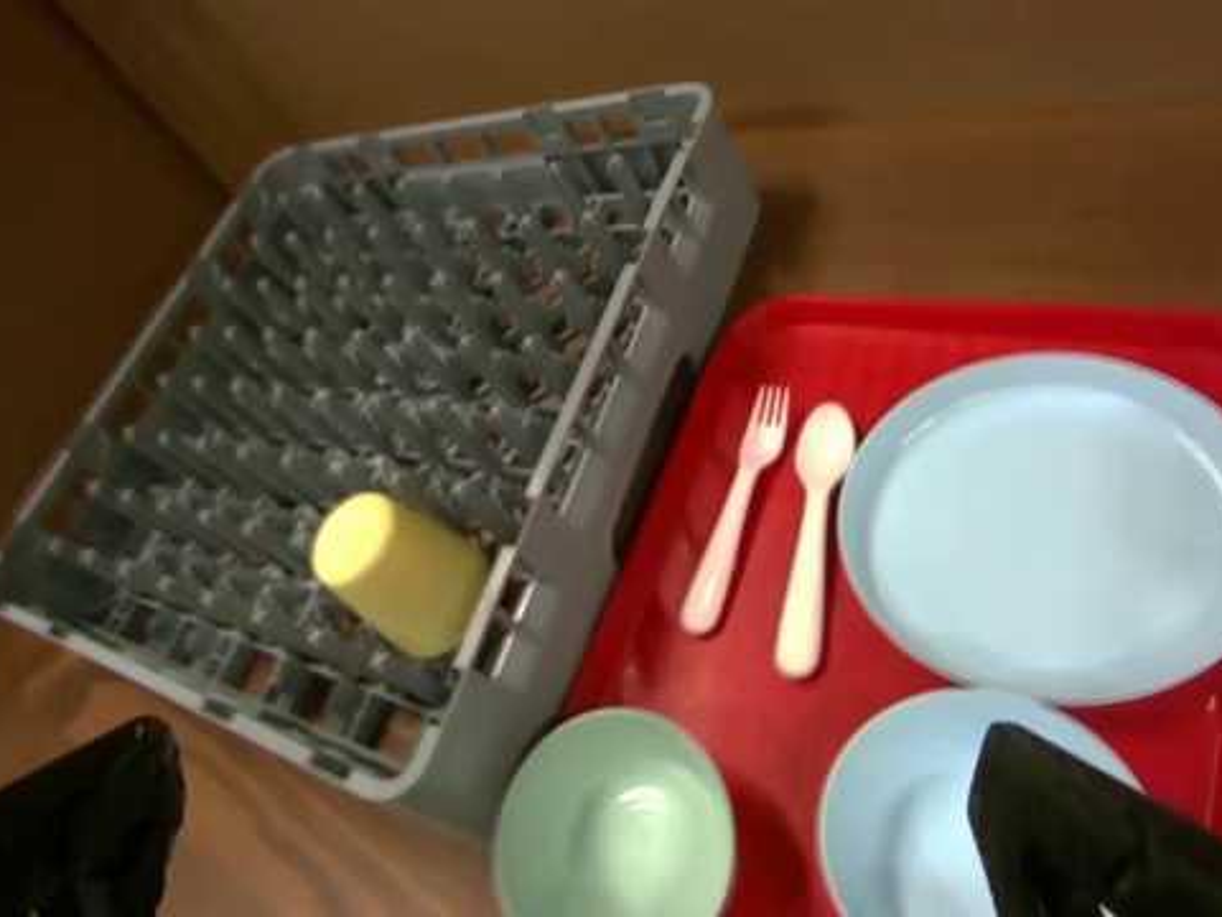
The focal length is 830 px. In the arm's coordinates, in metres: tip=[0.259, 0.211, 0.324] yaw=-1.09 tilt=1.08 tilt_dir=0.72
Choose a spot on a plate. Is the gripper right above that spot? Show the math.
Plate: pixel (1060, 508)
Going straight down, the gripper lands: below the image
Error right in the image ≈ 0.113 m
Error up in the image ≈ 0.182 m
Image right, in the arm's axes = (cos(yaw), sin(yaw)) = (cos(-1.09), sin(-1.09)) = (0.462, -0.887)
Image up, in the arm's axes = (-sin(yaw), cos(yaw)) = (0.887, 0.462)
Move = error right × image right + error up × image up = 0.113 × (0.462, -0.887) + 0.182 × (0.887, 0.462) = (0.214, -0.016) m
Target = tip + move = (0.259, 0.211) + (0.214, -0.016) = (0.473, 0.195) m
Length of the move = √(0.214² + (-0.016)²) = 0.215 m
Lined up (within 0.02 m)? 0.215 ≥ 0.02, so no
